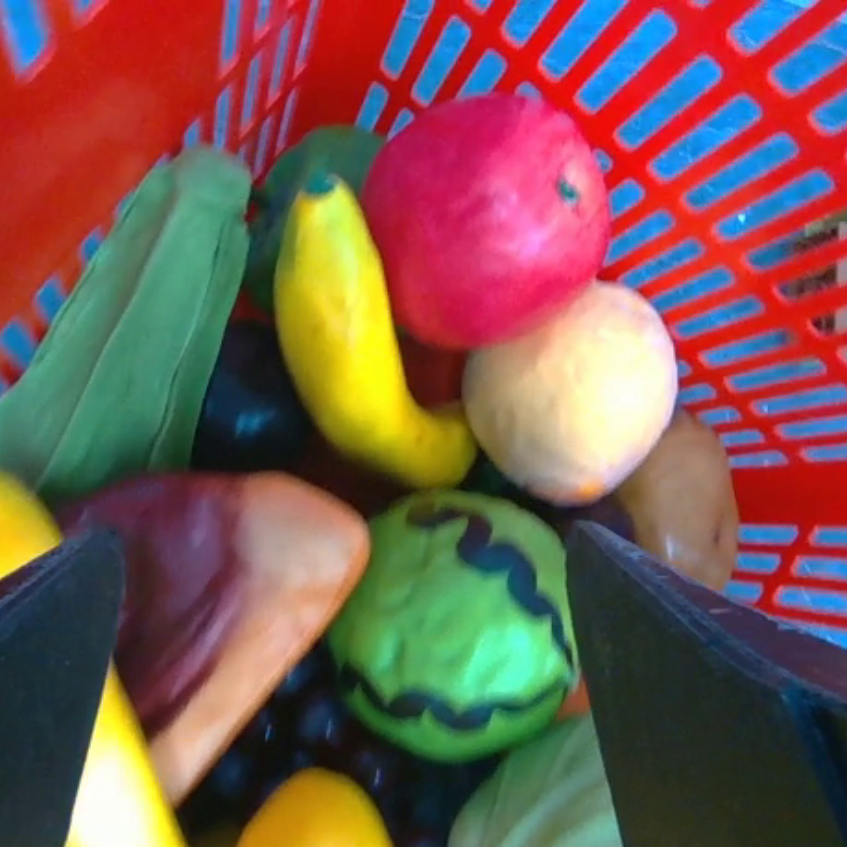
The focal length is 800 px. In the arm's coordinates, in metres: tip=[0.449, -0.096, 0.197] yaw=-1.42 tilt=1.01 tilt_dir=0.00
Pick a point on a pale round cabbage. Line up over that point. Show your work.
Pale round cabbage: pixel (532, 838)
Spot straight below the gripper: (285, 541)
Error right in the image ≈ 0.061 m
Error up in the image ≈ -0.075 m
Image right, in the arm's axes = (cos(yaw), sin(yaw)) = (cos(-1.42), sin(-1.42)) = (0.150, -0.989)
Image up, in the arm's axes = (-sin(yaw), cos(yaw)) = (0.989, 0.150)
Move = error right · image right + error up · image up = 0.061 · (0.150, -0.989) + (-0.075) · (0.989, 0.150) = (-0.065, -0.072) m
Goal = tip + move = (0.449, -0.096) + (-0.065, -0.072) = (0.384, -0.168) m
Distance to move = √((-0.065)² + (-0.072)²) = 0.097 m
Lined up before moving (within 0.02 m)? 0.097 ≥ 0.02, so no
